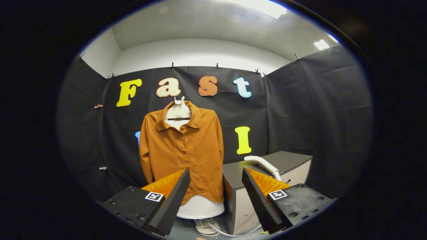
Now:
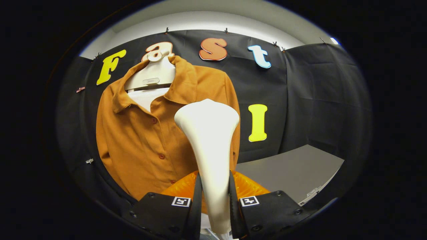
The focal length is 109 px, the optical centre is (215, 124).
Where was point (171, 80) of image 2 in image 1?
[188, 116]
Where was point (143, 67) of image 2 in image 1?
[171, 106]
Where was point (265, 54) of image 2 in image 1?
[246, 85]
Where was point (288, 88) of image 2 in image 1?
[267, 110]
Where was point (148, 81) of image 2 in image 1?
[177, 116]
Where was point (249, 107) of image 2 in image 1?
[235, 129]
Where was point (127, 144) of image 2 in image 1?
[164, 147]
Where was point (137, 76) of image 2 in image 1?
[169, 111]
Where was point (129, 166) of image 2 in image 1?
[162, 160]
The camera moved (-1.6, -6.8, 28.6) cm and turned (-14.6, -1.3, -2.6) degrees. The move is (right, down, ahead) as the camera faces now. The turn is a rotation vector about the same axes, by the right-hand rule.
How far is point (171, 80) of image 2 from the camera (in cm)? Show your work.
Match in image 1: (188, 116)
Lens distortion: too large to triangulate
Estimated depth: about 22.4 cm
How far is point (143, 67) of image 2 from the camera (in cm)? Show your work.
Match in image 1: (171, 106)
Lens distortion: too large to triangulate
Estimated depth: about 21.8 cm
